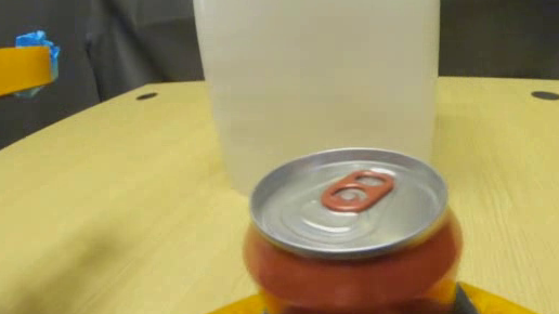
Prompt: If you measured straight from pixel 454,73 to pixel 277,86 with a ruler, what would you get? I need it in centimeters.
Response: It comes to 56.5 centimeters.

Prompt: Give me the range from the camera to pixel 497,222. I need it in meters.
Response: About 0.212 meters.

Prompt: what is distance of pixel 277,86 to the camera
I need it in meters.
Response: It's about 0.257 meters away.

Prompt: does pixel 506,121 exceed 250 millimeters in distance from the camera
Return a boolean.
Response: true

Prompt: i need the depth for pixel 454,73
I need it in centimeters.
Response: Estimated at 65.5 centimeters.

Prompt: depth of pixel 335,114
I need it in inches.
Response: It's 10.0 inches away.

